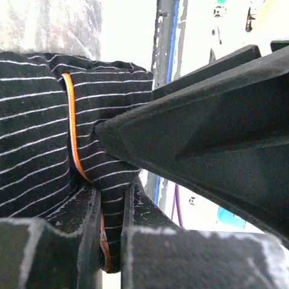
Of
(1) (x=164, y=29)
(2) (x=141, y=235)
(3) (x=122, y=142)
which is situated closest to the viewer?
(2) (x=141, y=235)

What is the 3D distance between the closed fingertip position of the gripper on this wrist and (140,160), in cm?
4.5

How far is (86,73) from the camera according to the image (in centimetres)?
11.0

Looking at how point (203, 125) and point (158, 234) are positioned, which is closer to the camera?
point (158, 234)

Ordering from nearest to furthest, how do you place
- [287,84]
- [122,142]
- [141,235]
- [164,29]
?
[141,235] < [287,84] < [122,142] < [164,29]

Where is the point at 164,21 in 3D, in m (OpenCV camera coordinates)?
(0.020, -0.123, 0.262)

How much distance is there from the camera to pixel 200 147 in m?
0.10

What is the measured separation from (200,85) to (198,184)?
0.126ft

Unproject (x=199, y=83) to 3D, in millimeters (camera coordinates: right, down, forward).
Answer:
(20, -22, 95)

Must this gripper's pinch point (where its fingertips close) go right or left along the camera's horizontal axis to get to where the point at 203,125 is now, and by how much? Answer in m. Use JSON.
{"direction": "right", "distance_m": 0.036}

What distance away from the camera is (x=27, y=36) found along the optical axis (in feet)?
0.31

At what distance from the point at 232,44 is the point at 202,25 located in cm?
71.4

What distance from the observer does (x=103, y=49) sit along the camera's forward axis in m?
0.15

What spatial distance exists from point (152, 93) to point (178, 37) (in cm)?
21.0

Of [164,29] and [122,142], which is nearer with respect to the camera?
[122,142]

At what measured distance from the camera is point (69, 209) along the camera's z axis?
87 mm

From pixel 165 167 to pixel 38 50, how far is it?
0.07 m

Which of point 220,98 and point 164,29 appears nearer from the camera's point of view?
point 220,98

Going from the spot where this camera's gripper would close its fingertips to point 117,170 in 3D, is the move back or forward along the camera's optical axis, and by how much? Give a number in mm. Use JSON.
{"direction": "back", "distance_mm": 32}

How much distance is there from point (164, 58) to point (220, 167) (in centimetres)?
20.7

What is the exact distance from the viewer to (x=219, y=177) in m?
0.10

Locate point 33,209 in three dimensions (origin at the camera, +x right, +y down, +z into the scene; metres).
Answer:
(-0.042, 0.025, 0.095)

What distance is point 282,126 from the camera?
0.09 metres

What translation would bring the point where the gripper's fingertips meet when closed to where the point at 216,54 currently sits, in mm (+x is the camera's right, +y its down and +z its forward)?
(300, -374, 896)

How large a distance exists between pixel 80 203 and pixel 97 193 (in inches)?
0.50

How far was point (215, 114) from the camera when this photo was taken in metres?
0.09

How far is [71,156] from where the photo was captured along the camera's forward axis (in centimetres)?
11.0
